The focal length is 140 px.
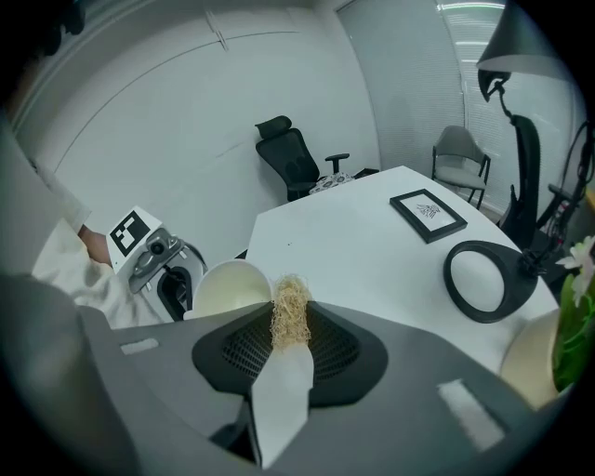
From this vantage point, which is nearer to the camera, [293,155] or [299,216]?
[299,216]

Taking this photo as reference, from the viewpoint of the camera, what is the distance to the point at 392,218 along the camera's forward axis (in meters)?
0.277

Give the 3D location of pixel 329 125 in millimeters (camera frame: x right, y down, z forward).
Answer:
(384, -1212, 1331)

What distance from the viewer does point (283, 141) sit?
113.7 centimetres

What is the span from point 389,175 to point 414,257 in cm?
34.4

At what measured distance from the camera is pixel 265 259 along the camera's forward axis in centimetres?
33.5

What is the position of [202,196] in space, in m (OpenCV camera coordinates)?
(-0.874, -0.348, 1.158)

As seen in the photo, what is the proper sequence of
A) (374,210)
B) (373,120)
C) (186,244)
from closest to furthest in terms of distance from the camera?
1. (186,244)
2. (374,210)
3. (373,120)

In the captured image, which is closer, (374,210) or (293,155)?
(374,210)

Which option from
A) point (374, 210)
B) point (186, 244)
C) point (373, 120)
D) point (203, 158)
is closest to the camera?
point (186, 244)

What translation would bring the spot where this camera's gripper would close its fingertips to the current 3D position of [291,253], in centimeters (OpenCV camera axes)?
(-0.2, -0.8, 21.2)

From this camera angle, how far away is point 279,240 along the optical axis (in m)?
0.371

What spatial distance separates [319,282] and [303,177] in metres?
1.218

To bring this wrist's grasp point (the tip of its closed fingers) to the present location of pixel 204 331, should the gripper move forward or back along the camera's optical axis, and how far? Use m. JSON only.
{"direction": "back", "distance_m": 0.055}

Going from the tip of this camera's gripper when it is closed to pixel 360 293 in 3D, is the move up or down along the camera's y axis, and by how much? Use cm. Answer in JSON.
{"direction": "down", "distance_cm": 4.0}

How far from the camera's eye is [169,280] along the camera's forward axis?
14.4cm

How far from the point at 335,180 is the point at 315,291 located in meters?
1.160

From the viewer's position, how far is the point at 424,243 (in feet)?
0.676

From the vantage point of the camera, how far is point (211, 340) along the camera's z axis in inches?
1.83

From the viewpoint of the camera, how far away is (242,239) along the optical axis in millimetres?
1506

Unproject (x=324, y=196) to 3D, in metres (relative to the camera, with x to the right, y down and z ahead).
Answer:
(0.098, -0.123, 0.452)

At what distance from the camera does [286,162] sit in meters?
1.173

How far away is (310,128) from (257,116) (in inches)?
21.72

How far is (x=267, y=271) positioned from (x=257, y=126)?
3.958 feet

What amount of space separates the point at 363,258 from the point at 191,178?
1.440m

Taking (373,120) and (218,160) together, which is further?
(373,120)

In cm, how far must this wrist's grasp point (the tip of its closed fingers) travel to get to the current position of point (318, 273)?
15.7
